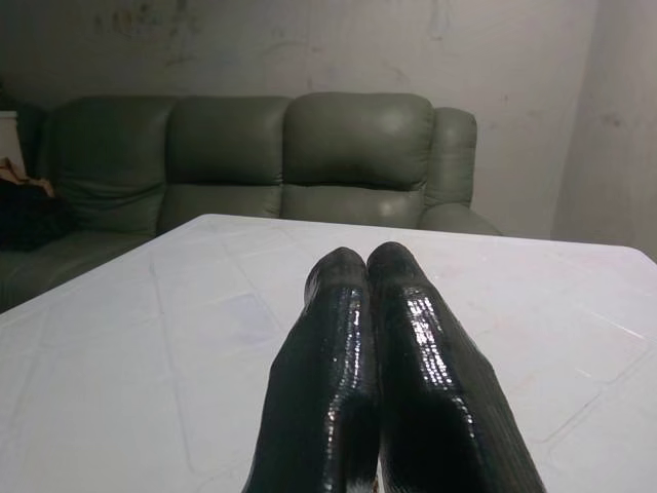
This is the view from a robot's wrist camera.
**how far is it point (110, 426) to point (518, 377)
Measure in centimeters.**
31.5 centimeters

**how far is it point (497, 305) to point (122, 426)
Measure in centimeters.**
38.3 centimeters

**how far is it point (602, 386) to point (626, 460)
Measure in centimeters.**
8.0 centimeters

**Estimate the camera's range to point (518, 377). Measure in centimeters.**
34.8 centimeters

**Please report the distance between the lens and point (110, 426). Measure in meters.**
0.291 meters

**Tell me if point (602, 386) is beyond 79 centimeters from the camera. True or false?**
False

